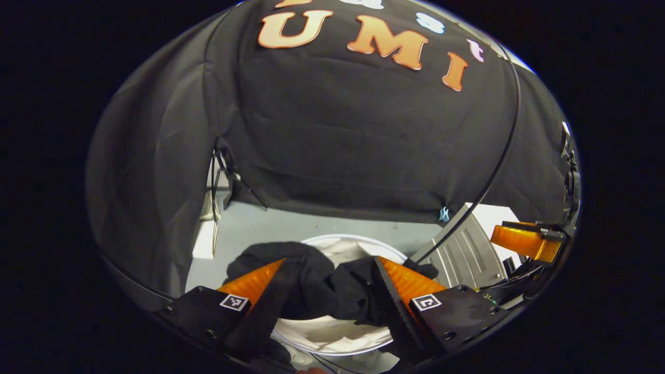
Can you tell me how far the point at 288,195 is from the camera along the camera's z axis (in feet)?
3.436

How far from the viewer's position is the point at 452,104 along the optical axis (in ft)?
1.797

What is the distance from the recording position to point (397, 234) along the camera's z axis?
1099 millimetres

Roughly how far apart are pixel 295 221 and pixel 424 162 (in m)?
0.873

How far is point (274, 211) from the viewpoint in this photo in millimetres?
1024

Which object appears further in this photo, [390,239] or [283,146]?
[390,239]

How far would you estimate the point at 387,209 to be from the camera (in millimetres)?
1150

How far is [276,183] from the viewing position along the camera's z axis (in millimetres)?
980

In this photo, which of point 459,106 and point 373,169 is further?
point 373,169

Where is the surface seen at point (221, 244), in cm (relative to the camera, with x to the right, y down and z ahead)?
(-59.9, 33.5, 70.9)

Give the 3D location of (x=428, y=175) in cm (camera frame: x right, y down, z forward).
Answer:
(58.4, -9.6, 88.6)

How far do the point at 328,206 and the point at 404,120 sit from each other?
76.4 cm

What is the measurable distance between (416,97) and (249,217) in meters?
1.183

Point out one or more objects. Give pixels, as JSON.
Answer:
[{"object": "white hamper", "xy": [332, 340]}]

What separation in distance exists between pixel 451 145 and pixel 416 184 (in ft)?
1.164

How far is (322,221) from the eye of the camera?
1058 mm

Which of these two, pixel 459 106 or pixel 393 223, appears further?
pixel 393 223

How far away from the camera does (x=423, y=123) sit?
0.678 metres
